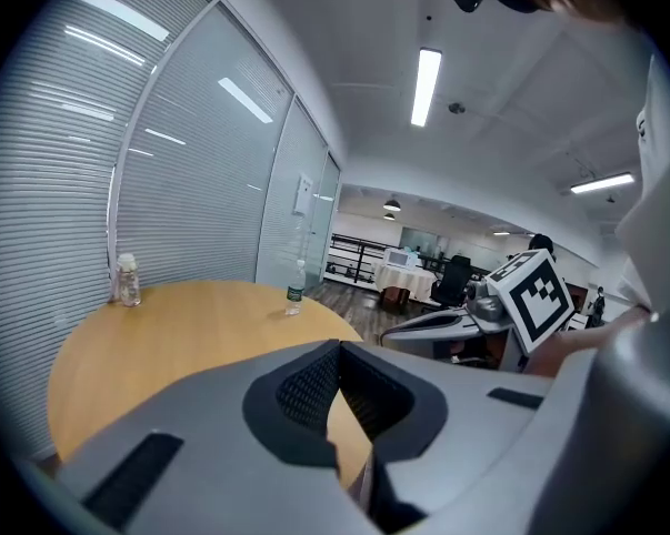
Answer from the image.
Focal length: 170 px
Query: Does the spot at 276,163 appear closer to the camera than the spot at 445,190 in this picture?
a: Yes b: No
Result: a
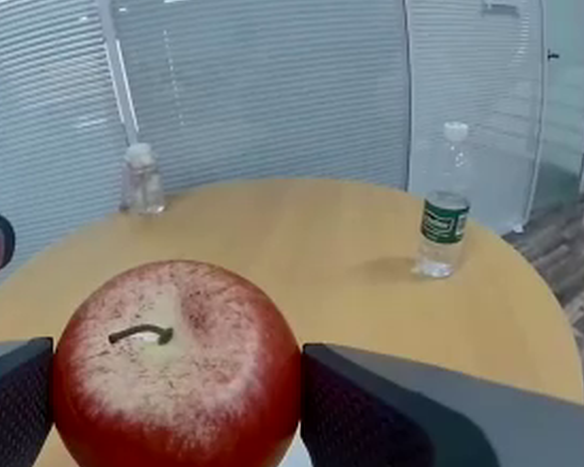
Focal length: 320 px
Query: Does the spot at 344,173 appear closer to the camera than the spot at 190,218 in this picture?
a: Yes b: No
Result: b
